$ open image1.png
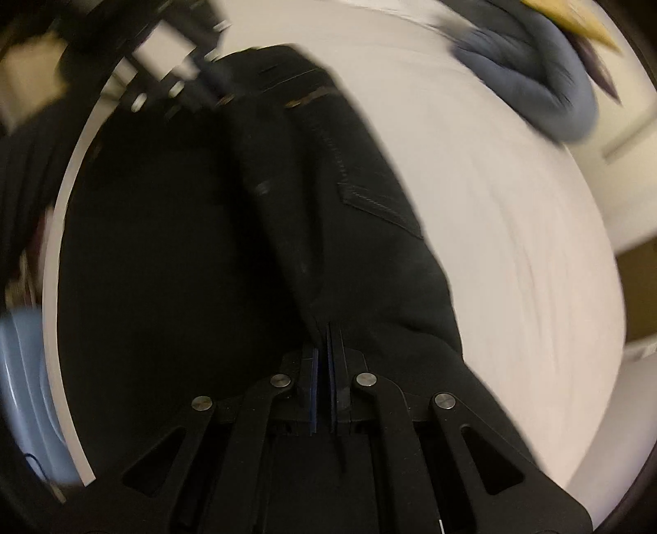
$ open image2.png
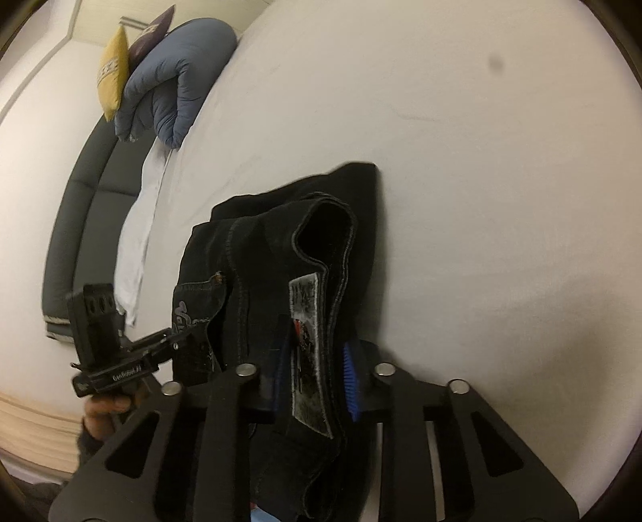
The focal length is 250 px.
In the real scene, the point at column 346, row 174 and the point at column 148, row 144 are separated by 210.9 centimetres, point to point.
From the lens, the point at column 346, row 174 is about 14.4 centimetres away.
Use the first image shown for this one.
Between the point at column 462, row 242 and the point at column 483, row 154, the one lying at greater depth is the point at column 483, row 154.
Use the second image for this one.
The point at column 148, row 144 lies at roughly 148.2 centimetres from the camera.
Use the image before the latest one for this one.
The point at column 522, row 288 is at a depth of 33.2 centimetres.
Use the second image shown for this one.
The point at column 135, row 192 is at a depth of 143.3 centimetres.
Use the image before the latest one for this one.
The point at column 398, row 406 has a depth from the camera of 6.6 centimetres.
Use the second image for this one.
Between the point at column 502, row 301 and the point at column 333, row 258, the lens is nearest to the point at column 502, row 301.
